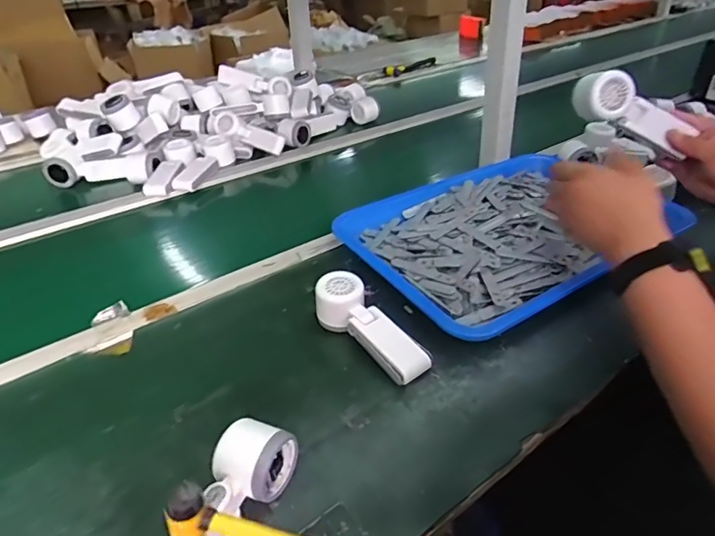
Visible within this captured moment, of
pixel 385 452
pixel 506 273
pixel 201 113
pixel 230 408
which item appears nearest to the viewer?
pixel 385 452

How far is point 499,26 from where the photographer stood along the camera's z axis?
0.810m

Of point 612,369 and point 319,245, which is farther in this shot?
point 319,245

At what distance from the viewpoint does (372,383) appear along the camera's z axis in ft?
1.825

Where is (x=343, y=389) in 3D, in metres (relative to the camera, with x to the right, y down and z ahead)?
(-0.014, 0.132, 0.556)

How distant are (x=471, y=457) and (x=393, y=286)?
236 millimetres

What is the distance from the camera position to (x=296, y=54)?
4.624ft

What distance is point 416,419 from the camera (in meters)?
0.515

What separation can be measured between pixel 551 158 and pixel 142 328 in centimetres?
74.5

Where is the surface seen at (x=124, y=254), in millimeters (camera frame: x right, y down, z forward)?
(-805, -46, 1820)

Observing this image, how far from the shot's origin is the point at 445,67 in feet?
5.476

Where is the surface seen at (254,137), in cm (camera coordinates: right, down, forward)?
(-21.7, -27.7, 109.5)

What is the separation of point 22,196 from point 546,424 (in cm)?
126.3

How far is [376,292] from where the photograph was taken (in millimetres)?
677

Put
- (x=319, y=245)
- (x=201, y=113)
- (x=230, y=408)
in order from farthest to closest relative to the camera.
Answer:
(x=201, y=113) > (x=319, y=245) > (x=230, y=408)

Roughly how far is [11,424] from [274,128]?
764 millimetres

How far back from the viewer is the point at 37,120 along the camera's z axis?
1.244 metres

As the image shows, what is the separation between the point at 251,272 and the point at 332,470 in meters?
0.348

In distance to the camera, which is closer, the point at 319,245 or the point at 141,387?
the point at 141,387

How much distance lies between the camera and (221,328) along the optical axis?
0.638 m

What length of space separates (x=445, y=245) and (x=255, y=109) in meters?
0.630

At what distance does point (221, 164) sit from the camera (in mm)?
1061
